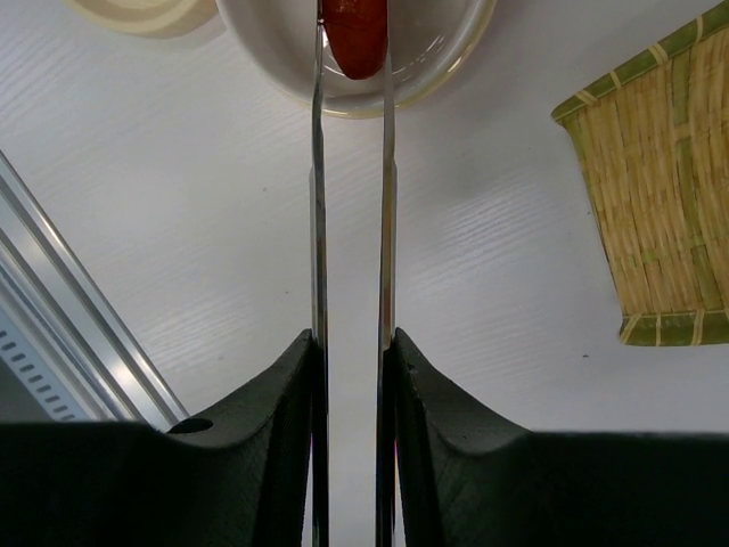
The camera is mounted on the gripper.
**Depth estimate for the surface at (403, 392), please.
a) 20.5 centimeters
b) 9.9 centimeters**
b)

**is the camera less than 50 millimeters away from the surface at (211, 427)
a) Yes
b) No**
b)

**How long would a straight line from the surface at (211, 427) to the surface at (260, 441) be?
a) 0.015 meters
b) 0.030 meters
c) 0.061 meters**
a)

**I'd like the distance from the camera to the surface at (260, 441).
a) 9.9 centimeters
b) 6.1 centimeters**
b)

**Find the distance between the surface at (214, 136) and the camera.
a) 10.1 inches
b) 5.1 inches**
a)

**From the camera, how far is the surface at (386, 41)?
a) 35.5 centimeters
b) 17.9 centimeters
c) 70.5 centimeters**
b)

